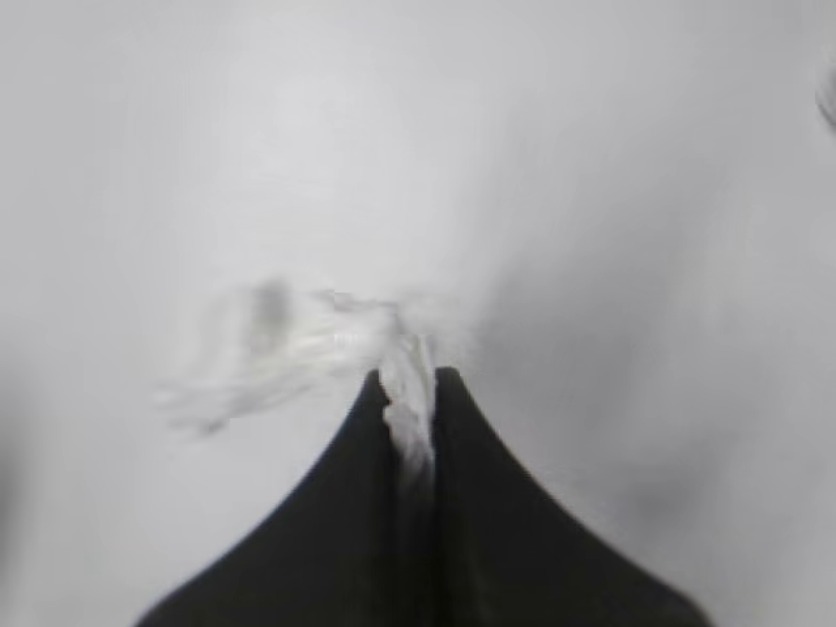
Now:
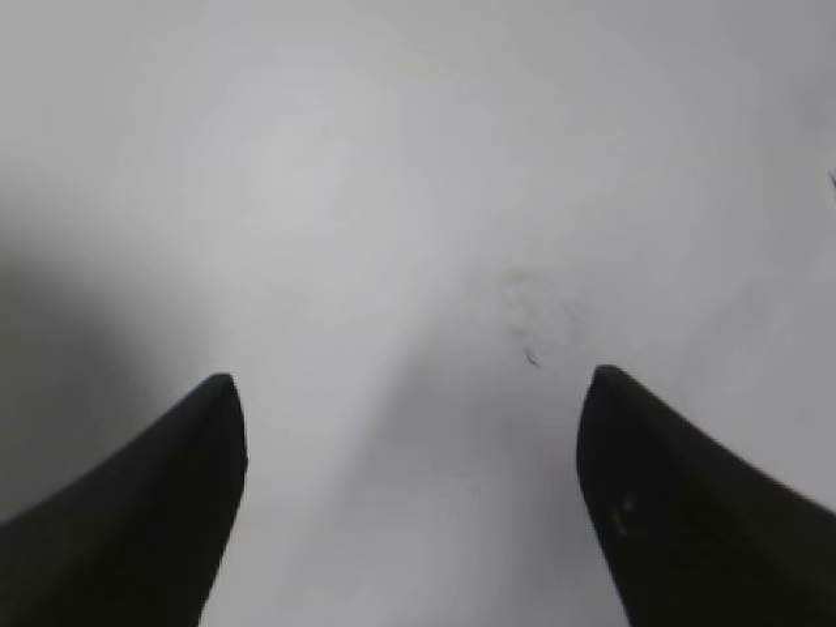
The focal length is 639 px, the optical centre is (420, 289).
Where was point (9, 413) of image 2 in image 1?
out of view
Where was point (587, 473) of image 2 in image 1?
on the gripper
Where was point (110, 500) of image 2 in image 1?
on the gripper
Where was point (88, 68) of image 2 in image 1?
out of view
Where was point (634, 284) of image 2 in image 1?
[504, 312]
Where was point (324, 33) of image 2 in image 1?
out of view
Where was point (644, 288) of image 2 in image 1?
[520, 316]
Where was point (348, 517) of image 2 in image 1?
out of view
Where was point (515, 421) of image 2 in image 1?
hidden
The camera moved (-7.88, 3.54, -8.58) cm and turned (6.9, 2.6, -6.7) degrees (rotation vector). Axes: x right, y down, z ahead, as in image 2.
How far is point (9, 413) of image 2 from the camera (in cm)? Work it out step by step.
Match in image 1: out of view, so can't triangulate
Depth by eye: about 27.3 cm
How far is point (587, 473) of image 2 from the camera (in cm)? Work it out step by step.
Match in image 1: it moves with the camera, so can't triangulate
Depth by eye: about 11.7 cm
